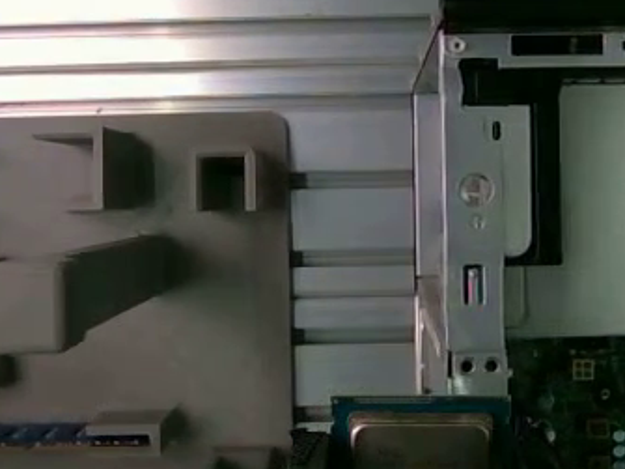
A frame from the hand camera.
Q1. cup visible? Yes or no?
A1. no

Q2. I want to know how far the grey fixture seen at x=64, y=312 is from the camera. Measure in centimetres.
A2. 24.6

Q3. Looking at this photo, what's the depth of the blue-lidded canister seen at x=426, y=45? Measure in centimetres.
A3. no blue-lidded canister in this image

